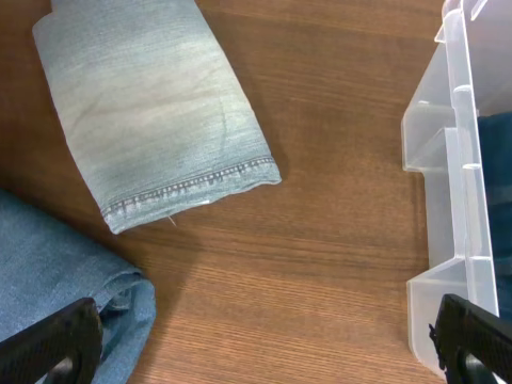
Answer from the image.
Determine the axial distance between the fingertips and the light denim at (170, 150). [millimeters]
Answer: 208 mm or so.
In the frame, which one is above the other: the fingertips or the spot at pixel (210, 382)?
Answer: In the frame, the fingertips are above the spot at pixel (210, 382).
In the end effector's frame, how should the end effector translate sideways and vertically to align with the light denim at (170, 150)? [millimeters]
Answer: It's 86 mm to the left and 24 mm down.
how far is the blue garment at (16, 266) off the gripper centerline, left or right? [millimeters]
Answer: About 184 mm to the left, I think.
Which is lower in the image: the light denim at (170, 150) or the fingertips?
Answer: In the image, the fingertips appear lower than the light denim at (170, 150).
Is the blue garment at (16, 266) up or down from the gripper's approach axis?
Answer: Go down.
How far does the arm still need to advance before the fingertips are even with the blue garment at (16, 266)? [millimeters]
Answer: 127 mm or so.
